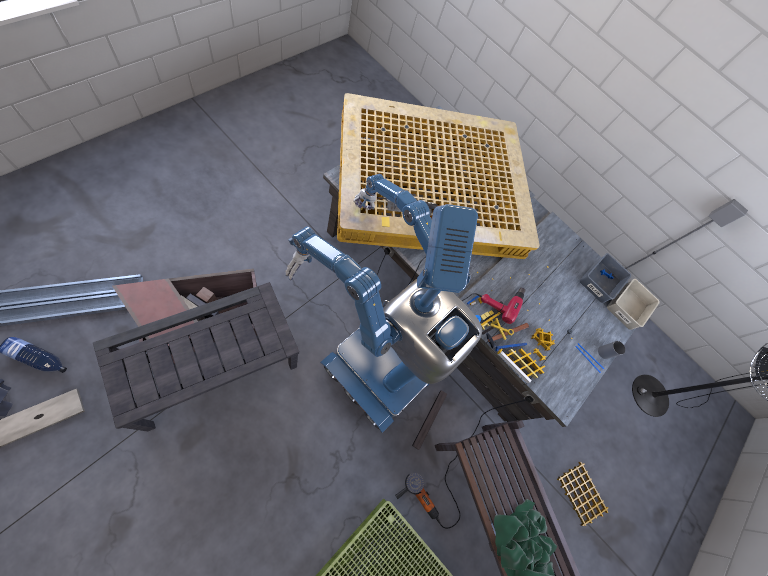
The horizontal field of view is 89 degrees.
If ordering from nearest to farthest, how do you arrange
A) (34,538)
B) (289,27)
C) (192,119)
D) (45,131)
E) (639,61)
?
1. (34,538)
2. (639,61)
3. (45,131)
4. (192,119)
5. (289,27)

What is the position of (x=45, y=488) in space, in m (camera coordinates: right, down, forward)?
(-1.798, 1.065, 2.058)

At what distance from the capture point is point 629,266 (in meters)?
3.203

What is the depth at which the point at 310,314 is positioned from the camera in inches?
107.79

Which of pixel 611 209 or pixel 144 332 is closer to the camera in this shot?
pixel 144 332

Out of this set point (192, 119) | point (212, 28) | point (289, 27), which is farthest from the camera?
point (289, 27)

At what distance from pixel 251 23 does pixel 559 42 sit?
2.347 meters

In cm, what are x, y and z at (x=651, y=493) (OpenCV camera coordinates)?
(191.5, 147.1, 277.3)

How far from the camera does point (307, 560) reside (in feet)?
7.166

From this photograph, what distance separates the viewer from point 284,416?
2.446 meters

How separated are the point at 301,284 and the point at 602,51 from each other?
8.223 feet

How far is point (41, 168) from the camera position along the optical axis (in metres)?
2.724

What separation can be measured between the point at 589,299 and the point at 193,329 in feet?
7.732

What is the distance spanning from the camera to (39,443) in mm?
2126

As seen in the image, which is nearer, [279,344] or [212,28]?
[279,344]

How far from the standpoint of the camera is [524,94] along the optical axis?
300.3 centimetres

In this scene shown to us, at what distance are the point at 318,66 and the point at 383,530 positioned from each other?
384.8cm

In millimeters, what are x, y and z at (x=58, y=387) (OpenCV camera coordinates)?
(-1886, 577, 2245)

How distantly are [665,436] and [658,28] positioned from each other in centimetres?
279.3

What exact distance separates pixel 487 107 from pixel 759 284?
2.343 metres

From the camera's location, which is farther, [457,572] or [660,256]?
[660,256]

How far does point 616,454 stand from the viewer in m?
2.830

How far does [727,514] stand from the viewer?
2740mm
